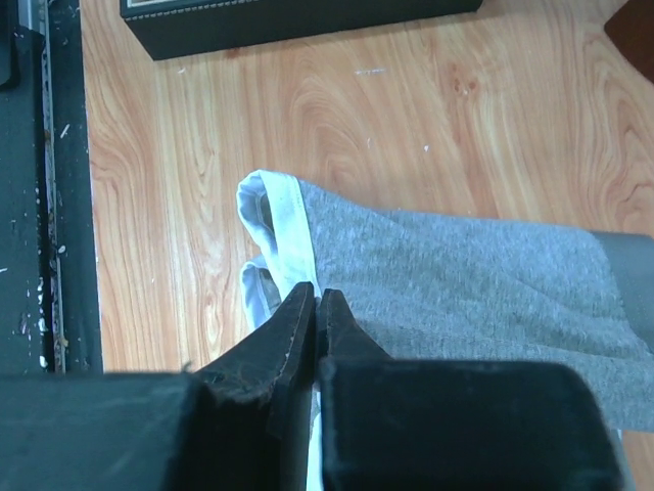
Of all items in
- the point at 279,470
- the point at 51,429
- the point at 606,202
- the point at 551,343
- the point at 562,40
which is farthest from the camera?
the point at 562,40

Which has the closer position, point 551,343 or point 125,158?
point 551,343

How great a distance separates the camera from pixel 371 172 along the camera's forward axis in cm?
30.0

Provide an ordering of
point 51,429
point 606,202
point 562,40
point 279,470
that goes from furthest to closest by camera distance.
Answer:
point 562,40, point 606,202, point 279,470, point 51,429

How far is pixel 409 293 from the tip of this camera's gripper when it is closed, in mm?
120

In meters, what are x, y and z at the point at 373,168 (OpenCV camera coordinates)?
(0.032, -0.053, 0.300)

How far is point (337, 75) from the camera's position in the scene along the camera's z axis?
0.318 metres

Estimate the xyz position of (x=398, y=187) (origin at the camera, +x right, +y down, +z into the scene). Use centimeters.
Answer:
(4.8, -3.9, 29.6)

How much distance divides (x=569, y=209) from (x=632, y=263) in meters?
0.049

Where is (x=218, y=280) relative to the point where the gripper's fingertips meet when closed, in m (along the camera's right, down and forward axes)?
(-0.069, 0.006, 0.142)

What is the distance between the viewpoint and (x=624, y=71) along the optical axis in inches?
11.84

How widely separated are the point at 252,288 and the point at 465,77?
0.210 meters

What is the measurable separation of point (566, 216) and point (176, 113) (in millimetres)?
281

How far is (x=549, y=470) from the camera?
0.029m

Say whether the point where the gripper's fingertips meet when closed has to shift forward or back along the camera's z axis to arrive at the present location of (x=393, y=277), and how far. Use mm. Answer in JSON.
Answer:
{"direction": "forward", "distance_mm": 109}

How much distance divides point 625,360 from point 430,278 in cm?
11.5

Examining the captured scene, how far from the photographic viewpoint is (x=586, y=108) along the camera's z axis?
0.976 ft

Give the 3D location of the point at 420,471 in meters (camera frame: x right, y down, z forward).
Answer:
(0.006, 0.015, 0.029)

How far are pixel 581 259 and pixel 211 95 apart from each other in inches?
10.83

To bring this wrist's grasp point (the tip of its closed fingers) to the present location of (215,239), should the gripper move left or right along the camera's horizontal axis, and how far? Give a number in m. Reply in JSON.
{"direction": "left", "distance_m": 0.073}

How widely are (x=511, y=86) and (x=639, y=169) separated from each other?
10.1 cm

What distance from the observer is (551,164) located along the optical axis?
291 mm

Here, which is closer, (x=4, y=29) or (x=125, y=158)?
(x=125, y=158)

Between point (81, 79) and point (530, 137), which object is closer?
point (530, 137)

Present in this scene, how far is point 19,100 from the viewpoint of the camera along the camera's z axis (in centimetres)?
33.3

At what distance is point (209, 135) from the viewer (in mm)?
315

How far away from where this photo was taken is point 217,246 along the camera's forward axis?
29.7cm
